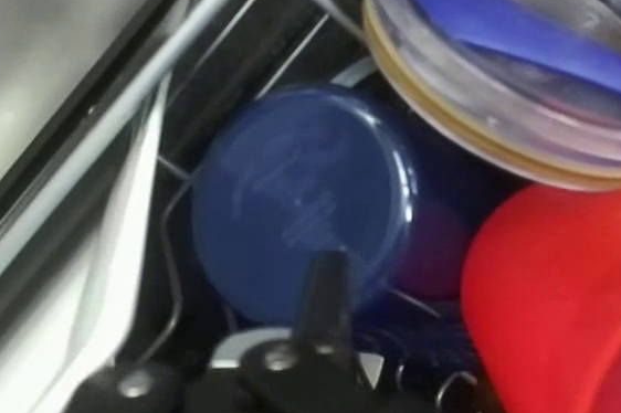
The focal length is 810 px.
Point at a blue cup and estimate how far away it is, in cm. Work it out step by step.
Location: (328, 176)
Opposite edges: (195, 177), (465, 250)
Size in the image = sqrt((465 - 195)**2 + (250 - 177)**2) = 280 px
True size ~ 6.7 cm
Depth = focal length * true size / size in the image = 810 * 6.7 / 280 = 19.4 cm
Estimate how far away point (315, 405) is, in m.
0.104
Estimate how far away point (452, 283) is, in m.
0.202
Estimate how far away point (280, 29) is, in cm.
28.5
